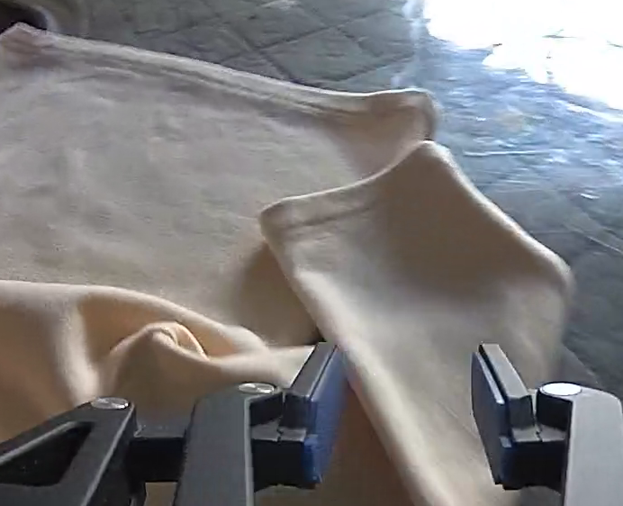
Answer this for the image: the cream sweatshirt at pixel (64,187) closer to the camera than the surface at (198,447)? Answer yes or no.

No.

ok so the surface at (532,51) and the surface at (614,382), which one is further away from the camera in this shot

The surface at (532,51).

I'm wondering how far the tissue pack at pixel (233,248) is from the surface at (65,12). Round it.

Not in view.

Let me know the depth of the surface at (78,93). Round it.

35 cm.

